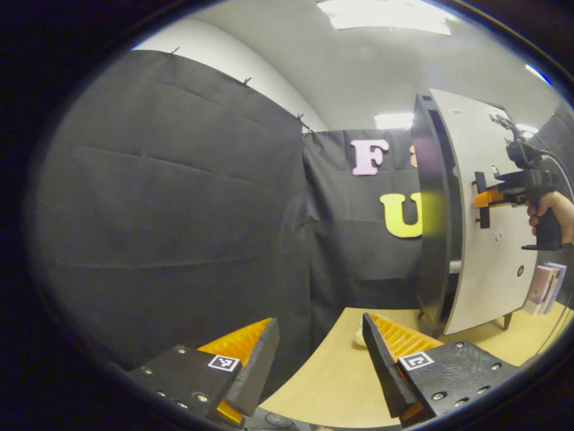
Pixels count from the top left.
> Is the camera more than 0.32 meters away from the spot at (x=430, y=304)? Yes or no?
yes
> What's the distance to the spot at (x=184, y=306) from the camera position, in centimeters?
60.6 centimeters
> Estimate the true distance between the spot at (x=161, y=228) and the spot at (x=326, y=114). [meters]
3.788 meters
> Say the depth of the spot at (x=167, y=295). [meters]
0.567 meters
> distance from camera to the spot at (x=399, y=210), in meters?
1.147 meters
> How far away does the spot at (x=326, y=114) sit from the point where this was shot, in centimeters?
331.2 centimeters
